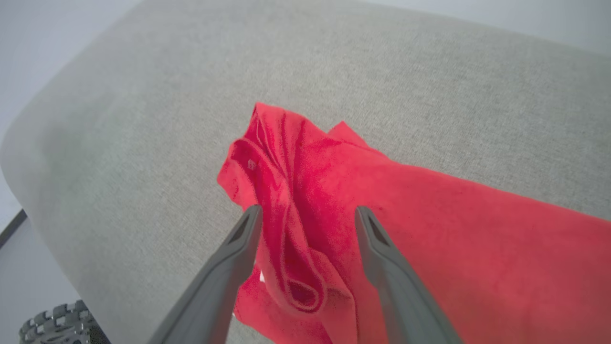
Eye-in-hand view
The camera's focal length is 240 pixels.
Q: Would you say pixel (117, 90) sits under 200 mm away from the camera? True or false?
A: False
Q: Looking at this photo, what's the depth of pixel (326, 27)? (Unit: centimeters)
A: 29.4 cm
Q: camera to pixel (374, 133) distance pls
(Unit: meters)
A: 0.203 m
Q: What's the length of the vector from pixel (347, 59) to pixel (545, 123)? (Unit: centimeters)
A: 18.4 cm
